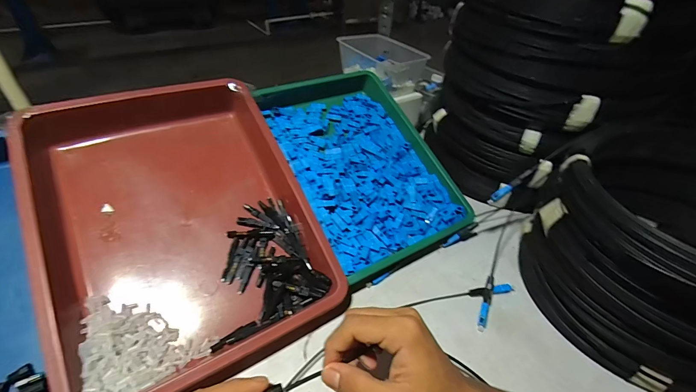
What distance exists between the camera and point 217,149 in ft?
1.543

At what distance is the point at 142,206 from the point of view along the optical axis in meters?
0.404

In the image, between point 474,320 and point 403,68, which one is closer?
point 474,320

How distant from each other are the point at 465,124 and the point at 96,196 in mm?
504

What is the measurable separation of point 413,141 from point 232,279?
337 mm

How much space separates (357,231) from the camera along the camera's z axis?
0.447m

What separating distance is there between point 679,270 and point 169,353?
44.9cm

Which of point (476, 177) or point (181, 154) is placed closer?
point (181, 154)

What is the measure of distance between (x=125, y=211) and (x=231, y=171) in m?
0.131

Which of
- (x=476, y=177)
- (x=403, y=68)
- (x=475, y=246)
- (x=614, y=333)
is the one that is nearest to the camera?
(x=614, y=333)

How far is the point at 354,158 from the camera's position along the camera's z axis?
0.511 metres

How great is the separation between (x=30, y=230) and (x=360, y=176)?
369mm

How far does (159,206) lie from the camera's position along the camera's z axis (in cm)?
41.0

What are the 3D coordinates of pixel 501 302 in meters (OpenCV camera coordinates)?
(0.187, 0.130, 0.402)

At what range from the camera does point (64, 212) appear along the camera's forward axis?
0.366m

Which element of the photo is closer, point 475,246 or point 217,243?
point 217,243

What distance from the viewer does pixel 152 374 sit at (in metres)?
0.314

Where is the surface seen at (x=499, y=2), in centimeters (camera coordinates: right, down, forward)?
(18.4, -23.5, 40.3)

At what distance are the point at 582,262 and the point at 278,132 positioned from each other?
406mm

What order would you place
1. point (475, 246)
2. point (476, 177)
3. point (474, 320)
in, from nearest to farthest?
point (474, 320), point (475, 246), point (476, 177)

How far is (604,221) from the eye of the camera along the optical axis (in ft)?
0.931

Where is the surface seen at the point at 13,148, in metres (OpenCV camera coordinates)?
(-0.351, -0.050, 0.347)

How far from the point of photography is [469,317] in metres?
0.389
